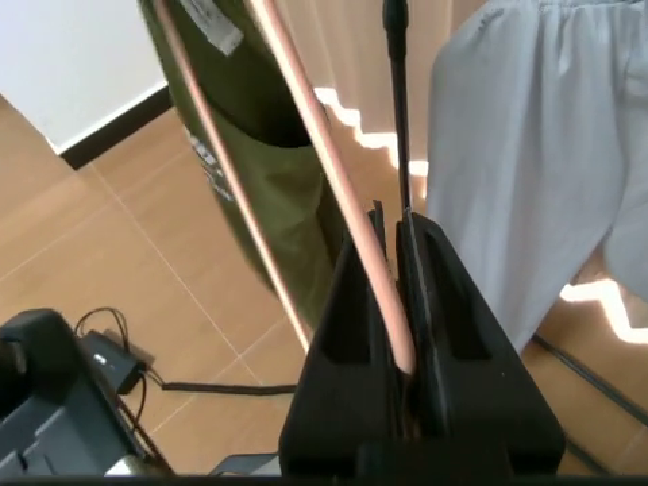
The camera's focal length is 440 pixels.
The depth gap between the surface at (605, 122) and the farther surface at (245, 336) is 0.89m.
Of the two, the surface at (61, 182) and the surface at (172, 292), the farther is the surface at (61, 182).
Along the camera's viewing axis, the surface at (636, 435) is 0.95m out.
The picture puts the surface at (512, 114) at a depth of 0.37m.
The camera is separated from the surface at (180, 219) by 1.52m.
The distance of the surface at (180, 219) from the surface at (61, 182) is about 0.56m.
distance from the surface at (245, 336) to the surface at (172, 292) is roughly 0.30m
